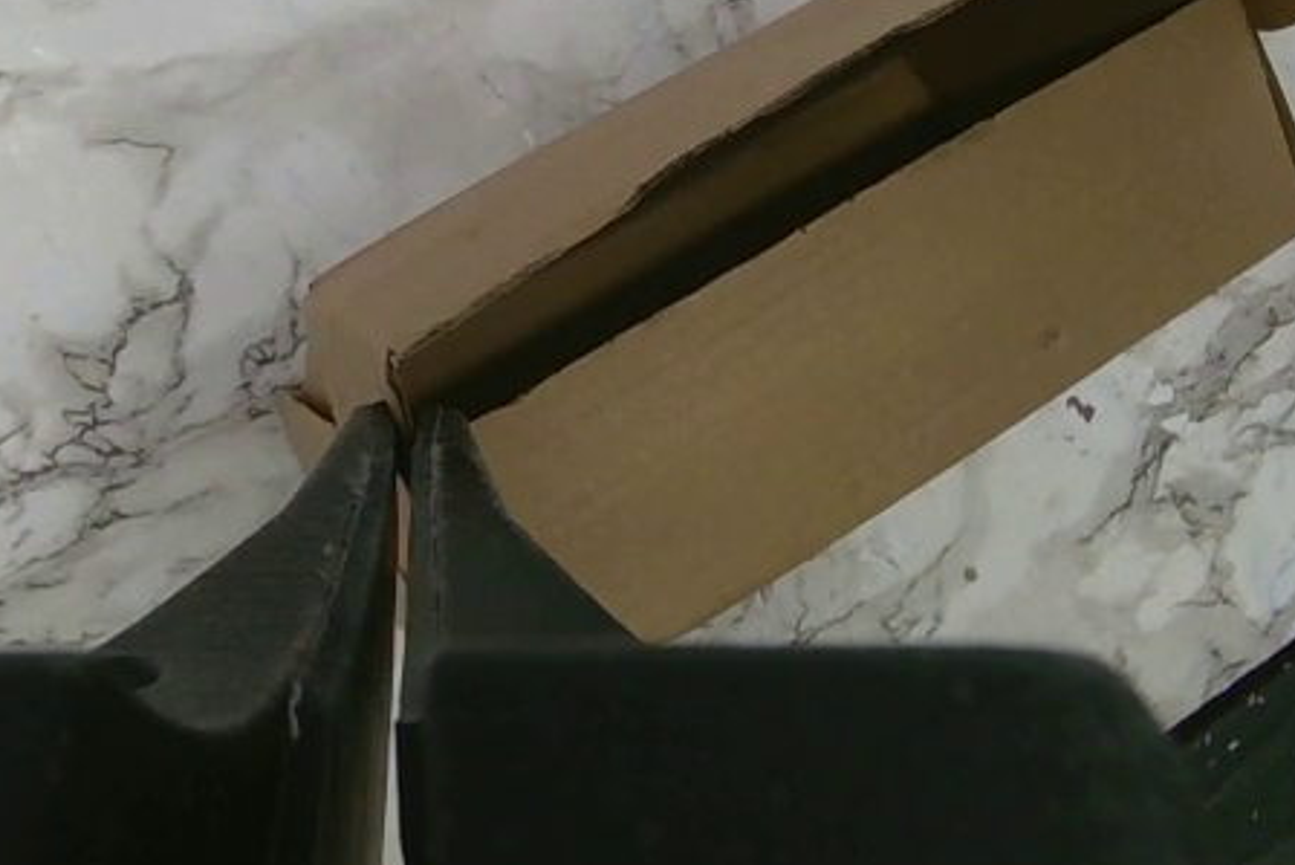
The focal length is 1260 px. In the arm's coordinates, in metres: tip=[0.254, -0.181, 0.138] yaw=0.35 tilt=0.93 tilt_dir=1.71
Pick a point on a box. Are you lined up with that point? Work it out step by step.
Box: pixel (753, 302)
Spot straight below the gripper: (273, 379)
Gap right in the picture ≈ 0.061 m
Gap up in the picture ≈ 0.016 m
Picture right, in the arm's axes = (cos(yaw), sin(yaw)) = (cos(0.35), sin(0.35)) = (0.939, 0.343)
Picture up, in the arm's axes = (-sin(yaw), cos(yaw)) = (-0.343, 0.939)
Move = gap right × picture right + gap up × picture up = 0.061 × (0.939, 0.343) + 0.016 × (-0.343, 0.939) = (0.052, 0.036) m
New position = tip + move = (0.254, -0.181) + (0.052, 0.036) = (0.306, -0.145) m
Distance to move = √(0.052² + 0.036²) = 0.063 m
Lined up (within 0.02 m)? 0.063 ≥ 0.02, so no
